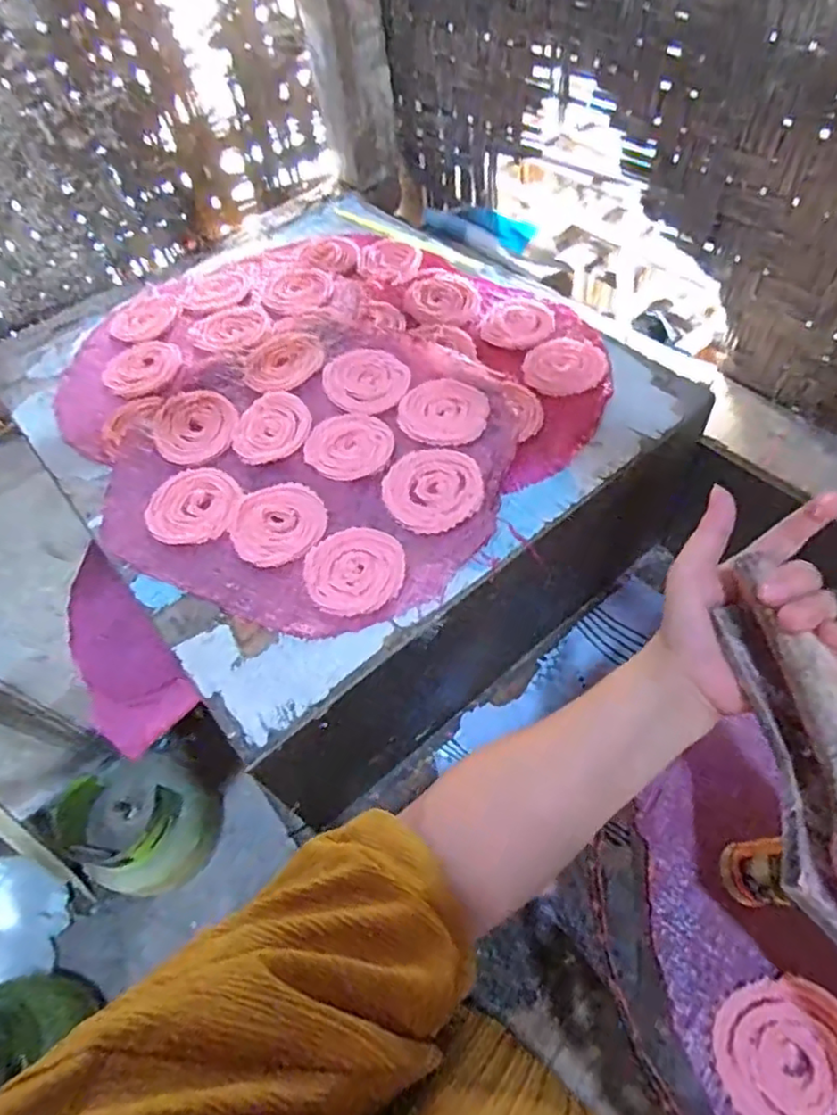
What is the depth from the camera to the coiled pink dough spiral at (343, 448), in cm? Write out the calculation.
Opposite edges: (303, 448), (394, 448)
True size parallel to the image plane ≈ 8.4 cm
Size in pixels = 394 - 303 = 91 px
Focal length ≈ 610 px
Distance from the camera = focal length × true size / size in pixels = 610 × 8.4 / 91 = 56.3 cm
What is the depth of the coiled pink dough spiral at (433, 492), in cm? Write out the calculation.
Opposite edges: (381, 492), (485, 492)
True size parallel to the image plane ≈ 9.1 cm
Size in pixels = 485 - 381 = 104 px
Distance from the camera = focal length × true size / size in pixels = 610 × 9.1 / 104 = 53.4 cm
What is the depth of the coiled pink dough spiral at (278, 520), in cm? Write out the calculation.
Opposite edges: (231, 527), (327, 527)
True size parallel to the image plane ≈ 8.3 cm
Size in pixels = 327 - 231 = 96 px
Distance from the camera = focal length × true size / size in pixels = 610 × 8.3 / 96 = 52.7 cm
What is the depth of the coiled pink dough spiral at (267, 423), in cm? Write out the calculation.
Opposite edges: (235, 428), (310, 428)
True size parallel to the image plane ≈ 7.2 cm
Size in pixels = 310 - 235 = 75 px
Distance from the camera = focal length × true size / size in pixels = 610 × 7.2 / 75 = 58.6 cm
